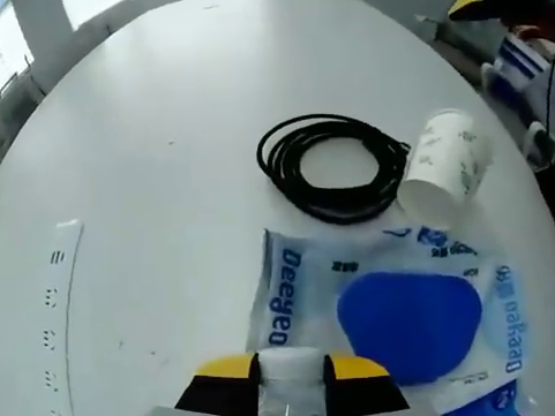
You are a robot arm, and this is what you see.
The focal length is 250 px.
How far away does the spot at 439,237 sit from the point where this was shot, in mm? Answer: approximately 158 mm
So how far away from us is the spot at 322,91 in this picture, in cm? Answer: approximately 27.4 cm
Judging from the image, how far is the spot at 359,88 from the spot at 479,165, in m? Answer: approximately 0.193 m
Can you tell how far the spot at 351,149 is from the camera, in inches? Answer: approximately 8.6 in
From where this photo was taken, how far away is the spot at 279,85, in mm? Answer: approximately 287 mm
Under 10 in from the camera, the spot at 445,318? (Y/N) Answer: Y
